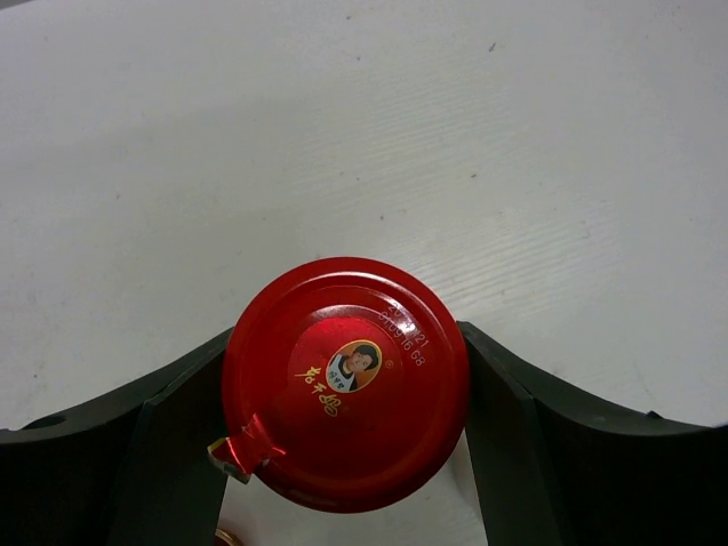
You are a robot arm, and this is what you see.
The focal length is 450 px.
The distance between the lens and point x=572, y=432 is 6.2 cm.
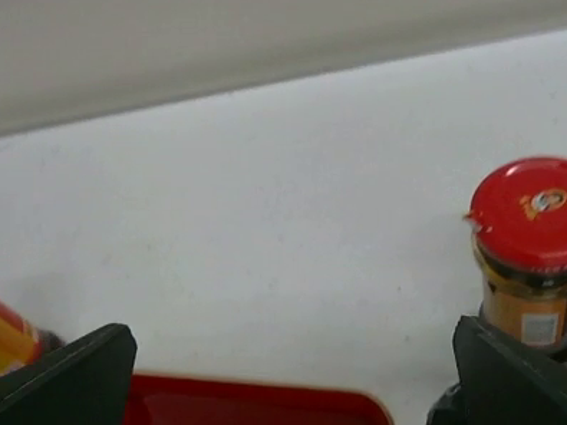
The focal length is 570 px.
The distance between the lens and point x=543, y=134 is 46.0 cm.
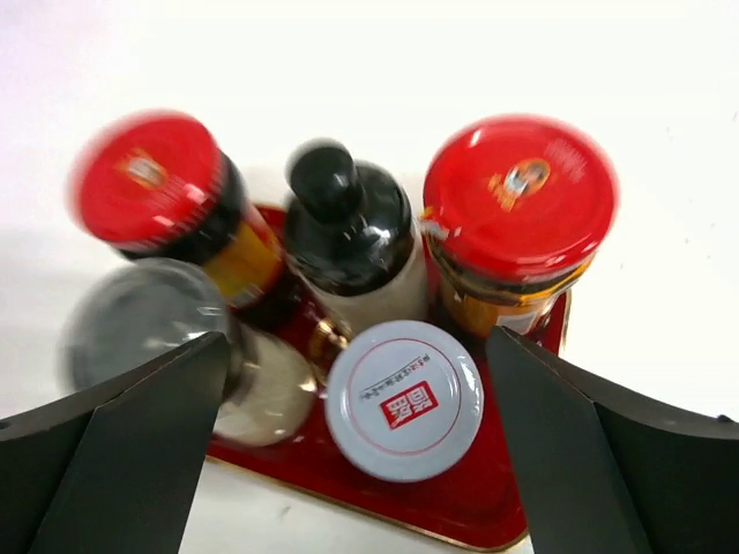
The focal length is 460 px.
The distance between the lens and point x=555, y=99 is 33.9 cm.
